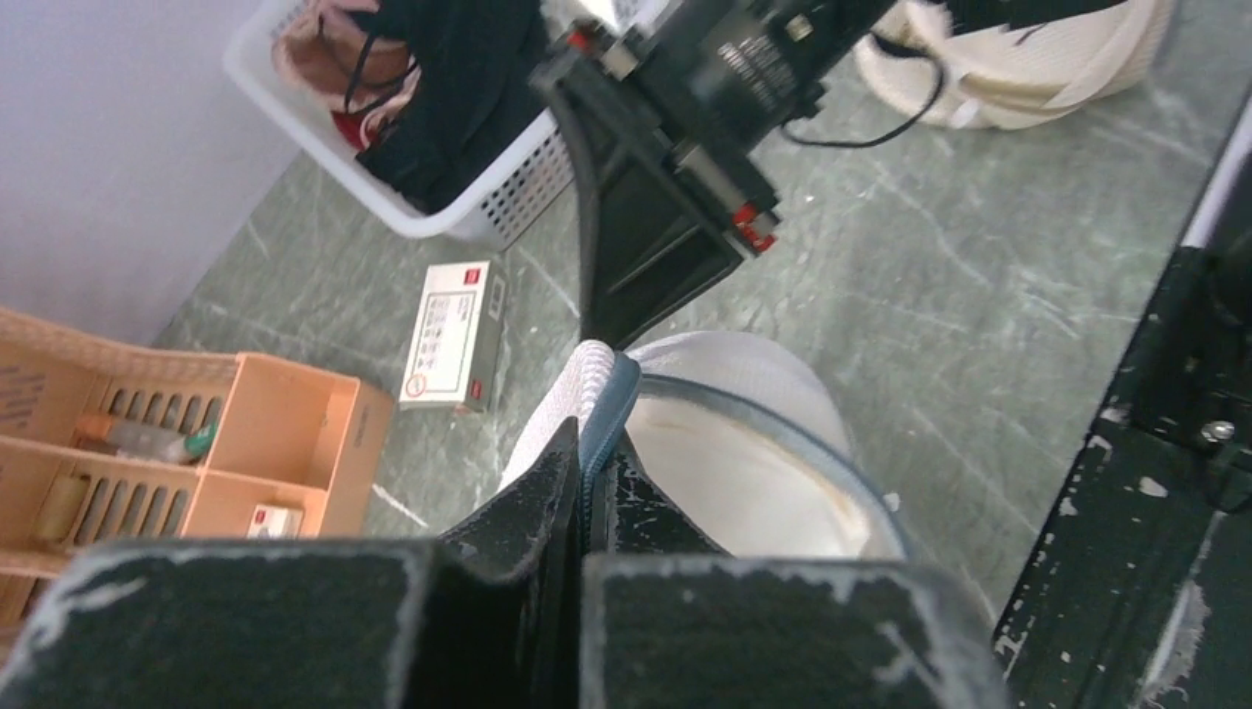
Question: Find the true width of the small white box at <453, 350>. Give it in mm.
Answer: 63 mm

